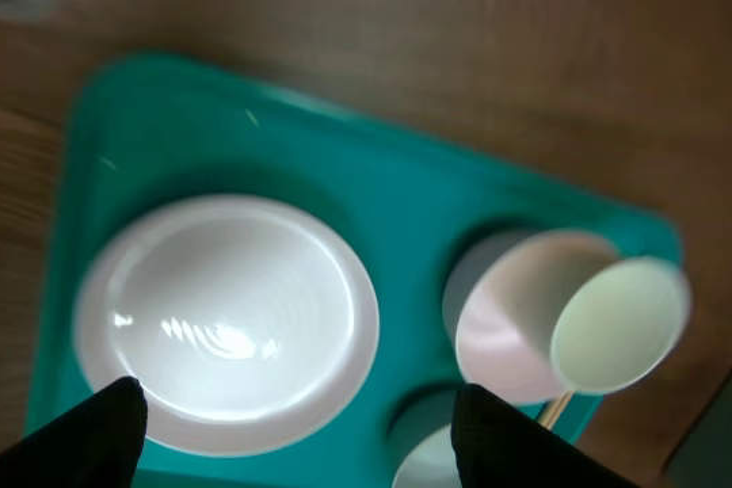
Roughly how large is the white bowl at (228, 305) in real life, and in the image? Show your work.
Real size ≈ 18.7 cm
Opposite edges: (75, 325), (377, 325)
Size in pixels = 377 - 75 = 302 px
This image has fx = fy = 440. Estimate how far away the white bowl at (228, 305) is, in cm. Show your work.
Distance from the camera = focal length · real size / size in pixels = 440 · 18.7 / 302 = 27.2 cm
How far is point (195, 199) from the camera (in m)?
0.260
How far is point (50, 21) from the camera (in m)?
0.221
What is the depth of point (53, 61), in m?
0.227
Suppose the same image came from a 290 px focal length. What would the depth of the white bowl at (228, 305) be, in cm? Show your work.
Distance from the camera = focal length · real size / size in pixels = 290 · 18.7 / 302 = 18.0 cm
